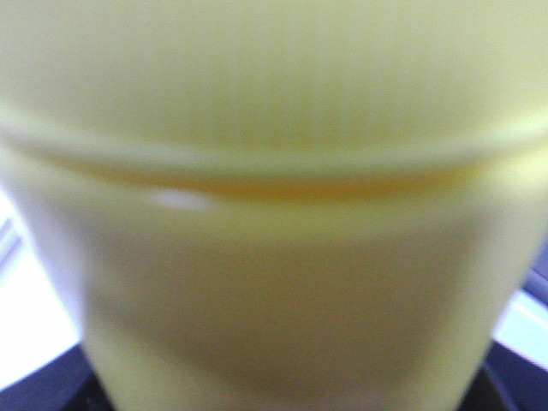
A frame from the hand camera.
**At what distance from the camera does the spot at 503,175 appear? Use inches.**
around 9 inches

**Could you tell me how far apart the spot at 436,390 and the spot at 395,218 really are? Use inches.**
around 4 inches

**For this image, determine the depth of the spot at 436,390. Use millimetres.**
around 67 millimetres

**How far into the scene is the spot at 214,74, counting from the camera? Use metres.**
around 0.17 metres

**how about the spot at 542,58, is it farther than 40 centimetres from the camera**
nope

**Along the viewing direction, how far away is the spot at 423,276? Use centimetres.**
around 15 centimetres

